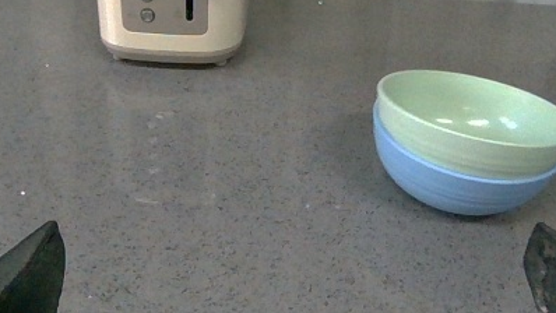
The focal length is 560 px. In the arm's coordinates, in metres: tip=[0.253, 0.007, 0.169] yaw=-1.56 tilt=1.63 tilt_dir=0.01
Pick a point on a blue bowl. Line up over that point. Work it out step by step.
Blue bowl: at (449, 190)
Going straight down, the gripper lands: below the picture
Gap right in the picture: about 0.134 m
Gap up in the picture: about 0.223 m
Picture right, in the arm's axes = (cos(yaw), sin(yaw)) = (cos(-1.56), sin(-1.56)) = (0.011, -1.000)
Picture up, in the arm's axes = (-sin(yaw), cos(yaw)) = (1.000, 0.011)
Move = gap right * picture right + gap up * picture up = 0.134 * (0.011, -1.000) + 0.223 * (1.000, 0.011) = (0.224, -0.132) m
Target = tip + move = (0.253, 0.007) + (0.224, -0.132) = (0.477, -0.125) m
Distance to move = sqrt(0.224^2 + (-0.132)^2) = 0.260 m
Lined up to begin with (within 0.02 m)? 0.260 >= 0.02, so no
